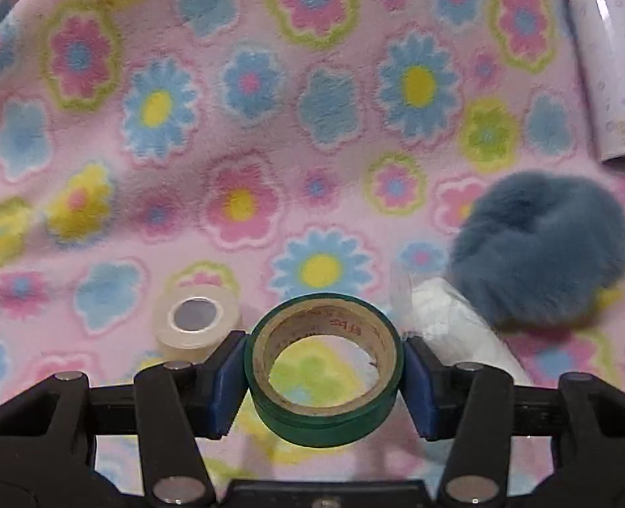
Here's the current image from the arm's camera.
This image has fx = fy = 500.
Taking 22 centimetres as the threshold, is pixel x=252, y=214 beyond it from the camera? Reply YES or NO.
YES.

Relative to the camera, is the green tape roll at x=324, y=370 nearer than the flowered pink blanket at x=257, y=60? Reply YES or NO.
YES.

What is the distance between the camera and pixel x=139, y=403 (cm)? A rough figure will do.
About 9 centimetres.

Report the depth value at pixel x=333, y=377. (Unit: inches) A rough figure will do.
About 10 inches.

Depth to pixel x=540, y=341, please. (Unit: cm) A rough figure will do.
About 24 centimetres.

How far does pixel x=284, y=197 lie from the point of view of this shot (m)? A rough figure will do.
About 0.35 metres.

